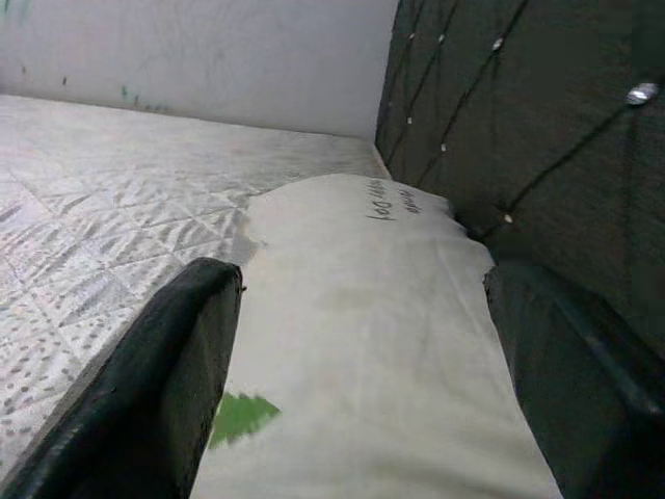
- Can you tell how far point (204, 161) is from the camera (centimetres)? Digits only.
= 103.1
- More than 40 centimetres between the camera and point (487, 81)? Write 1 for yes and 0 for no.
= 1
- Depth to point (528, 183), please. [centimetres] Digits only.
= 46.2
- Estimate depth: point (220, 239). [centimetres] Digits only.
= 71.6
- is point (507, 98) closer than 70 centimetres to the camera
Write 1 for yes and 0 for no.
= 1
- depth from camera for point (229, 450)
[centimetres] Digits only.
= 25.5
